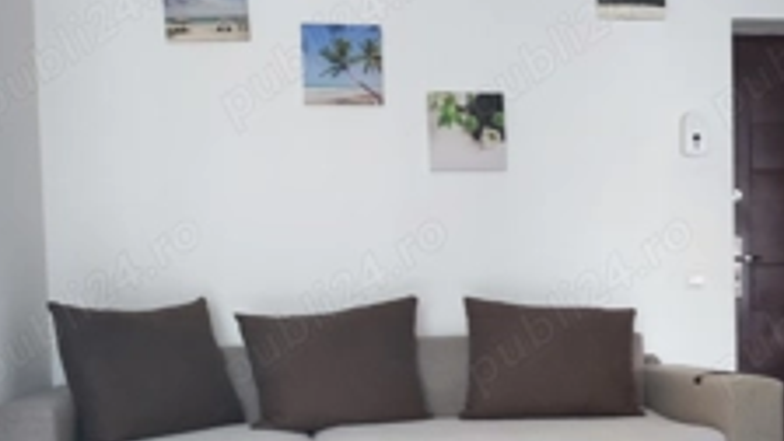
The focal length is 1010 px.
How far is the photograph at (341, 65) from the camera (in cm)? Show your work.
Endpoints: (301, 64), (383, 64)
True span ≈ 31.5 cm
Apparent span = 383 - 301 = 82 px
Depth = focal length × true span / apparent span = 1010 × 31.5 / 82 = 388.0 cm
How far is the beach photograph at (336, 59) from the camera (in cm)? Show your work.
Endpoints: (301, 64), (383, 64)
True span ≈ 31.5 cm
Apparent span = 383 - 301 = 82 px
Depth = focal length × true span / apparent span = 1010 × 31.5 / 82 = 388.0 cm
